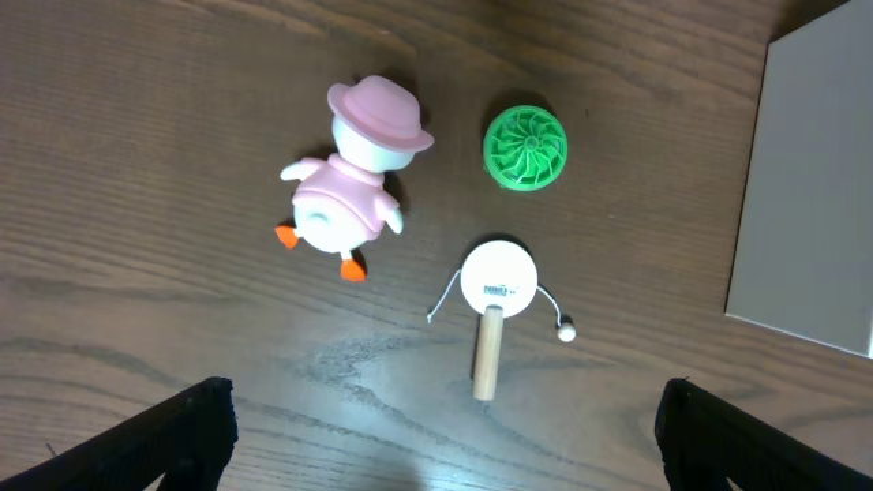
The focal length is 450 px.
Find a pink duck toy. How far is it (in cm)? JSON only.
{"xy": [344, 205], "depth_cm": 24.6}
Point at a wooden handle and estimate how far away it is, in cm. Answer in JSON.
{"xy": [493, 319], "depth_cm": 28.4}
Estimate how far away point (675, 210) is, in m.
0.300
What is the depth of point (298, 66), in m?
0.288
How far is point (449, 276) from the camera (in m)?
0.296
